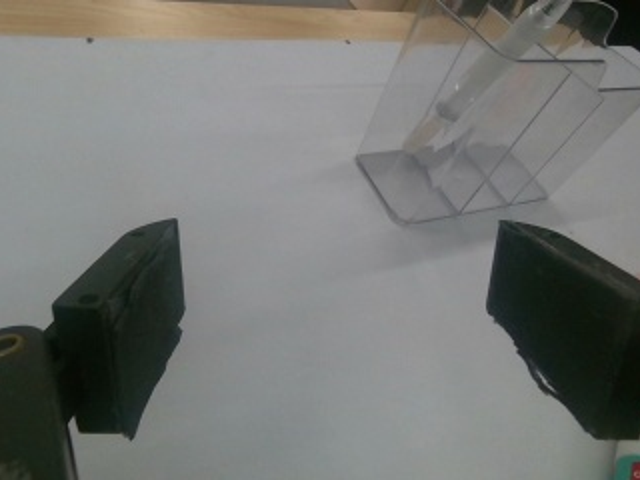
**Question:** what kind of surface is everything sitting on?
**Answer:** it's a plain, whitish flat surface with a wooden edge along the back.

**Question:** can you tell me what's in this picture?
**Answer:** two dark gripper fingers reach over a pale surface, with a see-through divided holder containing a pen-like item near the top right.

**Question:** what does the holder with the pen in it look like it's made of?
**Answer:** clear plastic

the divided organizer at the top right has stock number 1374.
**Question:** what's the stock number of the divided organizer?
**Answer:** 1374

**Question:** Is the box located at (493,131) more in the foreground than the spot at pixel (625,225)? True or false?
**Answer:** true

